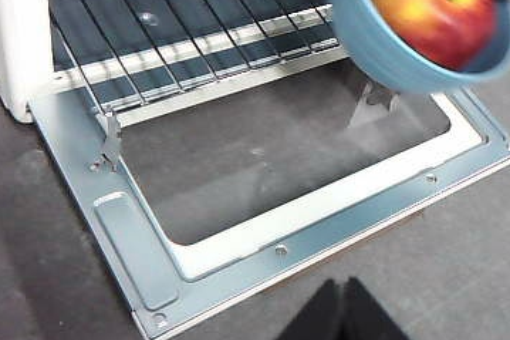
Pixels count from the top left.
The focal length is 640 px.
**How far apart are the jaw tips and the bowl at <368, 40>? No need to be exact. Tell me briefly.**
25 centimeters, roughly.

